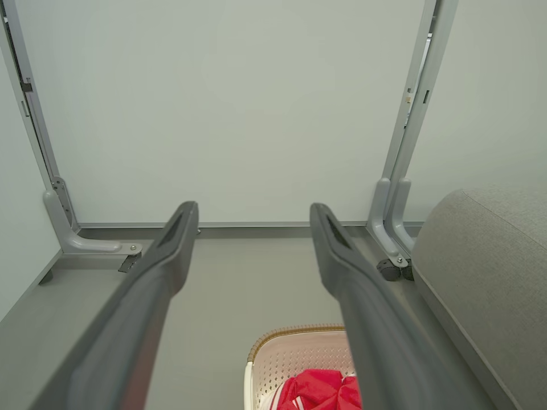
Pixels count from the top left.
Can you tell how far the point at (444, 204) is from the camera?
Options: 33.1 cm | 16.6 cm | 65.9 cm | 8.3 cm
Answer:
65.9 cm
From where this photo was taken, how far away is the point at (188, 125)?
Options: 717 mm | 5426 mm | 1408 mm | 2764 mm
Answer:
717 mm
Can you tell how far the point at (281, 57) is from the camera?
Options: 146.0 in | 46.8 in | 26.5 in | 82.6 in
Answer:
26.5 in
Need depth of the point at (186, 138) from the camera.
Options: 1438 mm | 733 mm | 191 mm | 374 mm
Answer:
733 mm
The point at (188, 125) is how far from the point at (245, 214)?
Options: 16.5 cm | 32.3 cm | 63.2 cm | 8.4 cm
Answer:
32.3 cm
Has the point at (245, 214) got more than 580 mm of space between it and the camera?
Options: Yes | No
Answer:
Yes
